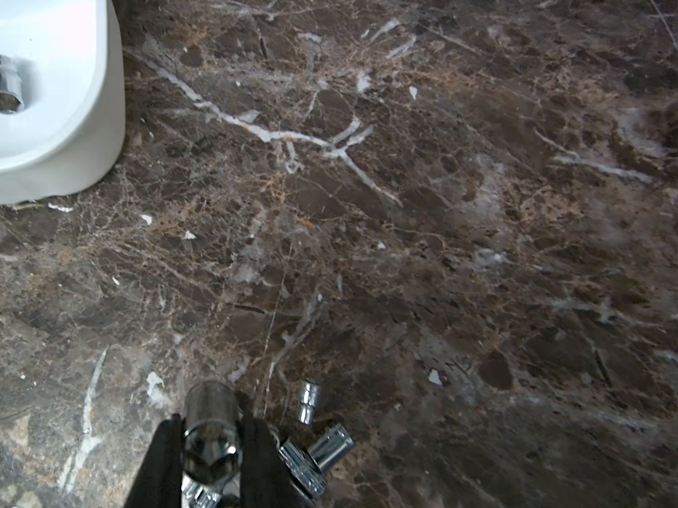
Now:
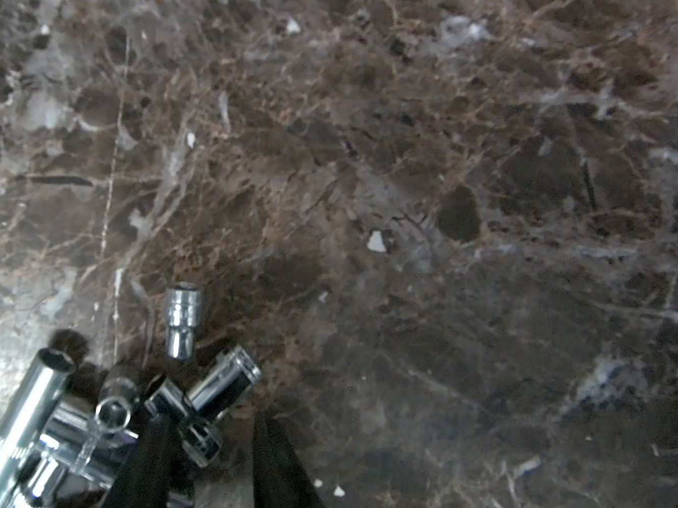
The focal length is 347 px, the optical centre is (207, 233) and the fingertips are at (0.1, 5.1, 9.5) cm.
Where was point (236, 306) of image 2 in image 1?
[339, 399]
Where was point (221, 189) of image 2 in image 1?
[335, 327]
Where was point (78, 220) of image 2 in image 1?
[254, 330]
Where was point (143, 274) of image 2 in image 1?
[286, 368]
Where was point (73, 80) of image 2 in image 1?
[262, 260]
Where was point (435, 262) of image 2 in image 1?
[479, 399]
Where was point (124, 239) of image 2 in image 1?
[278, 345]
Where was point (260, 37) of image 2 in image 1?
[362, 249]
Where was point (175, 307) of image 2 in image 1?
[305, 392]
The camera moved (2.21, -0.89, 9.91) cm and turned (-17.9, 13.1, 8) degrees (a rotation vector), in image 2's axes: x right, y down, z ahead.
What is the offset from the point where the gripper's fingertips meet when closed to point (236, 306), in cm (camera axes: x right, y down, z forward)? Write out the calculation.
In image 1: (339, 399)
Lens distortion: small, but non-square pixels can throw off triangulation
Depth: about 10.9 cm
Right of the camera: about 0.9 cm
Down from the camera: about 2.1 cm
From the fingertips = (right, down, depth) - fingertips = (0.9, 2.1, 10.9) - (0.1, 5.1, 9.5) = (0.8, -3.0, 1.4) cm
Between the fingers? no
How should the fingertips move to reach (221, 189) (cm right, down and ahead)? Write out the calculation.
In image 1: (335, 327)
Lens distortion: small
Corrected for the turn = (335, 327) rotated by (17.9, -13.1, -8) degrees = (251, 202)
Shift in x = 251 - 221 = 30 px
Pixels from centre = 251 - 207 = 44 px
Depth = (focal length * move right - pixels from centre * move ahead) / shift = (347 * 2.21 - 44 * 9.91) / 30 = (766.87 - 436.04) / 30 = 330.83 / 30 = 11.0 cm
Right of the camera = (x - centre x) * depth / focal length = (221 - 207) * 11.0 / 347 = 0.4 cm
Down from the camera = (y - centre y) * depth / focal length = (189 - 233) * 11.0 / 347 = -1.4 cm
From the fingertips = (right, down, depth) - fingertips = (0.4, -1.4, 11.0) - (0.1, 5.1, 9.5) = (0.3, -6.5, 1.5) cm
Between the fingers? no
